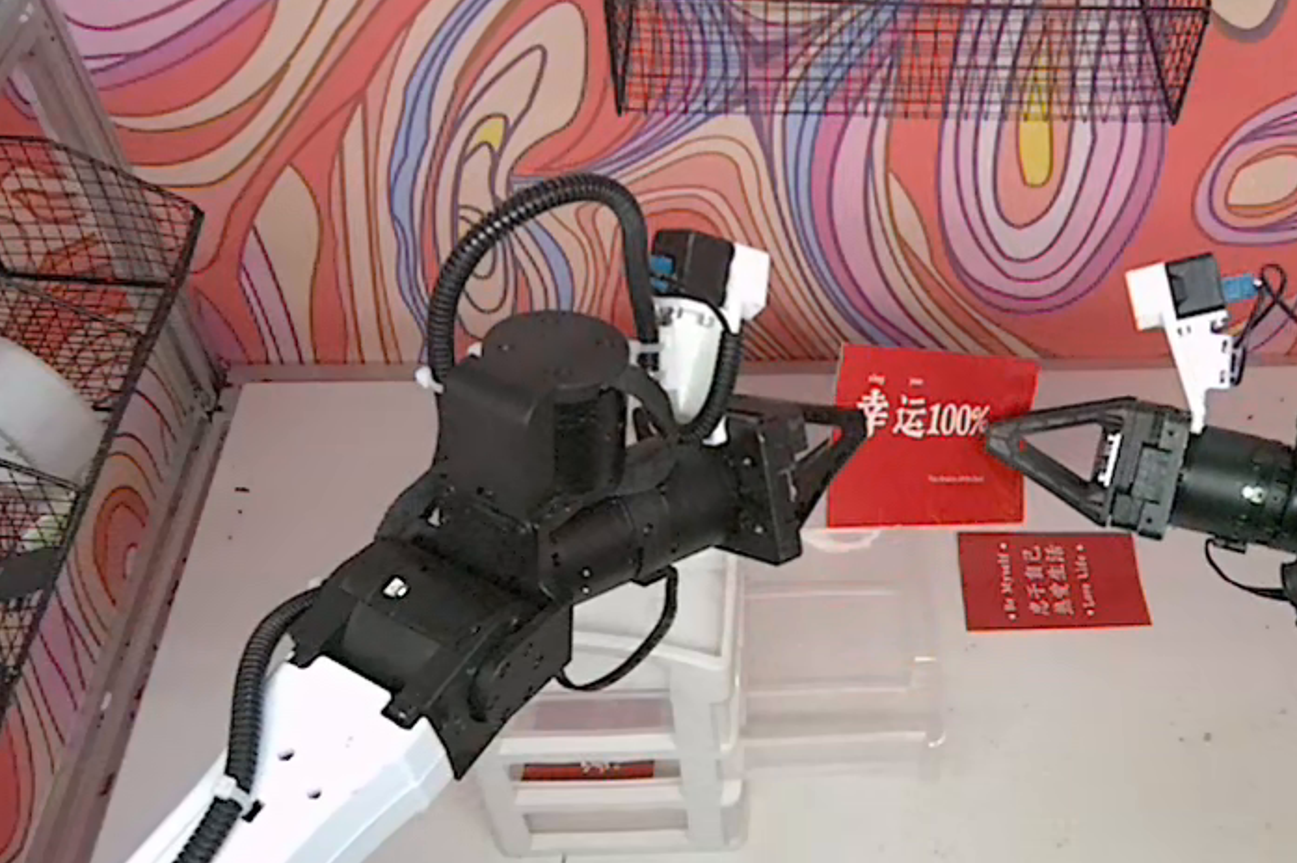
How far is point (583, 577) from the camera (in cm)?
56.7
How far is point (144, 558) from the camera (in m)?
1.153
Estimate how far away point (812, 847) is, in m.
0.939
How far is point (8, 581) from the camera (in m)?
0.764
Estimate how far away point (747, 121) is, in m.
1.081
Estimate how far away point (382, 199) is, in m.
1.130
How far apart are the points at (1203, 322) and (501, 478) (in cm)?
38.8
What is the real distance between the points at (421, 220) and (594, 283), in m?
0.154
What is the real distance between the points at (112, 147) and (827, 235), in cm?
57.2
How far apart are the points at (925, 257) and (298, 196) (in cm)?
52.9
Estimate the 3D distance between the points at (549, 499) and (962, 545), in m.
0.621
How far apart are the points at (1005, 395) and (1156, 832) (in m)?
0.367
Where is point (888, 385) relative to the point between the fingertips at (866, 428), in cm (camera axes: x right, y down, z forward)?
1.2, -2.2, 0.7
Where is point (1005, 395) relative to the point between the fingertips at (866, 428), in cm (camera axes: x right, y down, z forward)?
8.2, -2.3, 7.6
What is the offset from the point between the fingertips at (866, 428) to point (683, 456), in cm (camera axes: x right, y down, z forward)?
-8.5, 1.7, -8.3
